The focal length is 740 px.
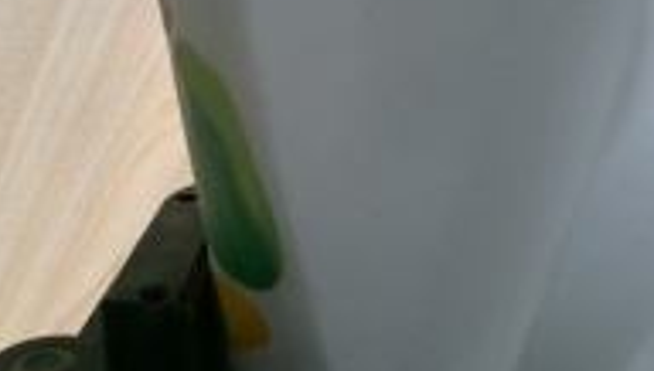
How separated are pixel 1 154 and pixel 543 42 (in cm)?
21.6

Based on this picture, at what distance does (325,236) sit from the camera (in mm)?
60

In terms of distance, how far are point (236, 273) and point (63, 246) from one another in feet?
0.737

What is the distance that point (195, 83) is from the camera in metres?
0.063

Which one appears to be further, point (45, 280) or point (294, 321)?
point (45, 280)

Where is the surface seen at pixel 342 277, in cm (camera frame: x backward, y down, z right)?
(-6.1, 0.8, 0.1)

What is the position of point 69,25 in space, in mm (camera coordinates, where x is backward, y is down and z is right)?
(-214, -46, -74)

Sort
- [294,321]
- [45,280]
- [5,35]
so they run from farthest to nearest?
[45,280]
[5,35]
[294,321]

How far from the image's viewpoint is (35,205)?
0.253 metres

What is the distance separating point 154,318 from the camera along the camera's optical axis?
0.245 ft

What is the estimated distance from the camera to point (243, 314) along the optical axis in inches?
2.90

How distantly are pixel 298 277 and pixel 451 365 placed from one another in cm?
1.5

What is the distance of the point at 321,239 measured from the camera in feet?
0.199

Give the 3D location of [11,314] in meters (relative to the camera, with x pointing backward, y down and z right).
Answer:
(-0.283, 0.049, -0.120)

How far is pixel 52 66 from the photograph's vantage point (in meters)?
0.220

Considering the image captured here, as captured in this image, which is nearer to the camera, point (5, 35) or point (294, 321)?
point (294, 321)

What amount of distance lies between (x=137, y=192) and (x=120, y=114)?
44 millimetres

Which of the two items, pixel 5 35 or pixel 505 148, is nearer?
pixel 505 148

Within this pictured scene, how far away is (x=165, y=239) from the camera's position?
3.46 inches

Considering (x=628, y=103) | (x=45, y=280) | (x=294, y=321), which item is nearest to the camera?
(x=628, y=103)

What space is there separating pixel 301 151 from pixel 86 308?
277 millimetres

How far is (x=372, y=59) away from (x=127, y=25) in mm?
194

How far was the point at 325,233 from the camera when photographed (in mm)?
60
